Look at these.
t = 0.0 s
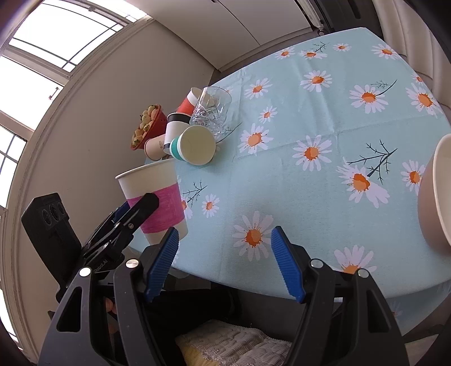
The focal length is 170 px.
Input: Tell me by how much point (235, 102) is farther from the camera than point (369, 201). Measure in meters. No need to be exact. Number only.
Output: 0.22
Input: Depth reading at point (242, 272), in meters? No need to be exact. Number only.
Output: 0.21
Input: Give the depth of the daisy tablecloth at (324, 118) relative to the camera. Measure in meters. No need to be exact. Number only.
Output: 0.20
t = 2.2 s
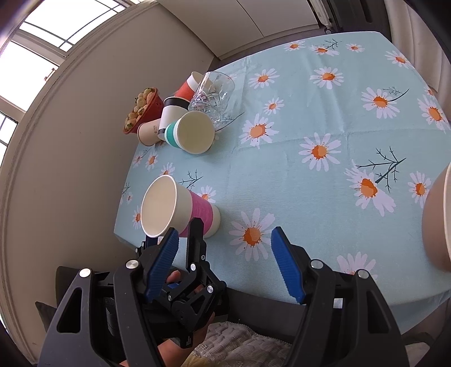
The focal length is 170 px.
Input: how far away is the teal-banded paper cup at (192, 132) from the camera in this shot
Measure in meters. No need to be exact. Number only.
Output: 0.28
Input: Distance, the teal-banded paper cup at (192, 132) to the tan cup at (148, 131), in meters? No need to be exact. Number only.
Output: 0.19
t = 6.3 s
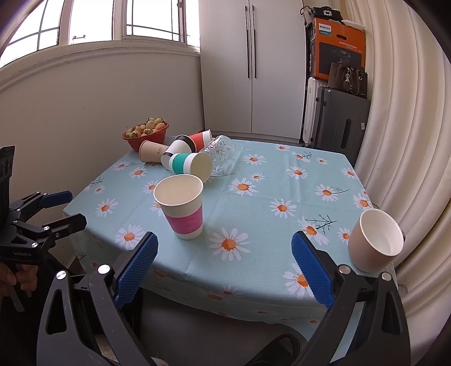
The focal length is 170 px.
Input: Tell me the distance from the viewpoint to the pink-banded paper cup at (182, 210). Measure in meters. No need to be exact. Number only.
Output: 0.23
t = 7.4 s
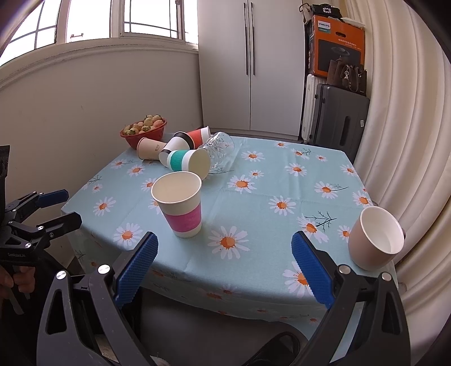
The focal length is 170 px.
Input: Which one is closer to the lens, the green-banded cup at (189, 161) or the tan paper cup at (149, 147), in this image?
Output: green-banded cup
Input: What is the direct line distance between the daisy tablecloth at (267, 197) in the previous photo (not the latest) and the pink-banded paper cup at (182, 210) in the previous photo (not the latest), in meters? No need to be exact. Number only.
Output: 0.20
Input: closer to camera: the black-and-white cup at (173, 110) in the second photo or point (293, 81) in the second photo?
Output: point (293, 81) in the second photo
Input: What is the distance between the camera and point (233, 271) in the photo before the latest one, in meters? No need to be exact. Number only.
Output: 0.23
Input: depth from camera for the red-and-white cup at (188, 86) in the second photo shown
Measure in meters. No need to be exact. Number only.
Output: 0.34
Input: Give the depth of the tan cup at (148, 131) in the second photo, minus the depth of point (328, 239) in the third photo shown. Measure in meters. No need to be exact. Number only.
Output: 0.14
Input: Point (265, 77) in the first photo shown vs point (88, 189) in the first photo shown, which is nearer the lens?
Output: point (265, 77) in the first photo shown
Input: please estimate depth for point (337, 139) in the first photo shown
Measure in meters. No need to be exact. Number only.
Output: 0.18
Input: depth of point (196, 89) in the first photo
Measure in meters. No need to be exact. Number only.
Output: 0.38
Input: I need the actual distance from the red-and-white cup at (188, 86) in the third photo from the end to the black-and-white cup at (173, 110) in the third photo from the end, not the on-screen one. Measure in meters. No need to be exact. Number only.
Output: 0.07
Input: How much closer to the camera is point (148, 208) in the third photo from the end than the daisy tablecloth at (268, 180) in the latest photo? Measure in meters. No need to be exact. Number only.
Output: 0.19
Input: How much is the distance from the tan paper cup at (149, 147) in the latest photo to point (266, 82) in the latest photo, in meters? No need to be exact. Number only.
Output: 1.37
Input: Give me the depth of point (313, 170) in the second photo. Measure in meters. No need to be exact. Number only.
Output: 0.19
